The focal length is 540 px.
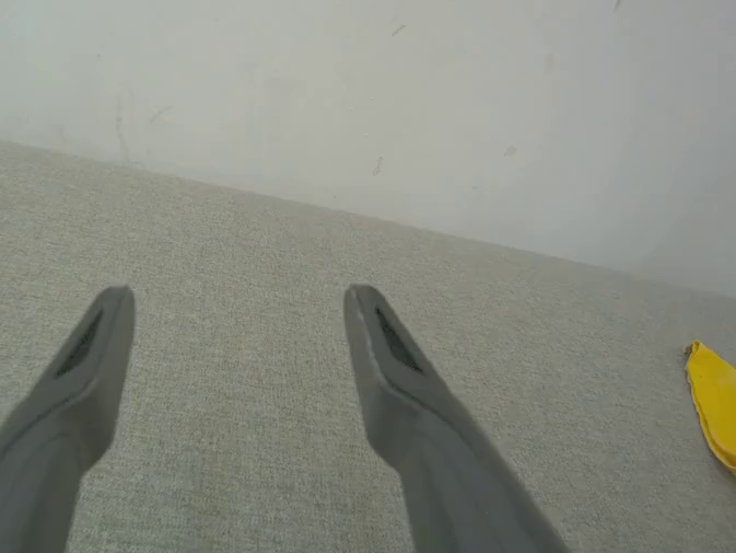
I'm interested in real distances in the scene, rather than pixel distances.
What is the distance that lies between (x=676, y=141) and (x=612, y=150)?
6.6 centimetres

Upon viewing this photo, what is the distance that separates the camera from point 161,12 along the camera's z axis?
1.409ft

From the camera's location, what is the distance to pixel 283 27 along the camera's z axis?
45.9cm

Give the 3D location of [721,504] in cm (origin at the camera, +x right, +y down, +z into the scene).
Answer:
(15.1, 9.8, 27.2)

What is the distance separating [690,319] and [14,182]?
0.472 metres

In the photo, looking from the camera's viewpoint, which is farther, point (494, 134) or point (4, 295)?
point (494, 134)

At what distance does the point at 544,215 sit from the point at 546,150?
0.264 ft

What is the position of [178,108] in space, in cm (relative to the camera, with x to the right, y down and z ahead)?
(-18.1, -16.1, 48.5)

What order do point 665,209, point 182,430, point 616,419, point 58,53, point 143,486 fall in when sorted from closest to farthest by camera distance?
point 143,486 < point 182,430 < point 616,419 < point 58,53 < point 665,209

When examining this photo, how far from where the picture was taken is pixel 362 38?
18.88 inches

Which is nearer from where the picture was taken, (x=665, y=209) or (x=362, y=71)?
(x=362, y=71)

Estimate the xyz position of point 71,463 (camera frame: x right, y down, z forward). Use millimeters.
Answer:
(-40, 26, 70)

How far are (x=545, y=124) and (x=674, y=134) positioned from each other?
0.456 ft

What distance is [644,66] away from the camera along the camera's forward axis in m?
0.547

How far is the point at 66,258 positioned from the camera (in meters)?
0.250

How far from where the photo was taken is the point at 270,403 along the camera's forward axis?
22.1 cm

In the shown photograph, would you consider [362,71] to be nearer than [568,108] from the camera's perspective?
Yes

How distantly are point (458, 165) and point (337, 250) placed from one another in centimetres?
27.9

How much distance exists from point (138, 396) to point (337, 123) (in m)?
0.385

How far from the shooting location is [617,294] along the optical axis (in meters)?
0.424

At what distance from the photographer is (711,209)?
2.209ft

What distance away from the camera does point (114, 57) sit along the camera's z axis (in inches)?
17.50

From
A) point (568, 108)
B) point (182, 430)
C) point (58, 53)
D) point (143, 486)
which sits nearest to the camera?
point (143, 486)
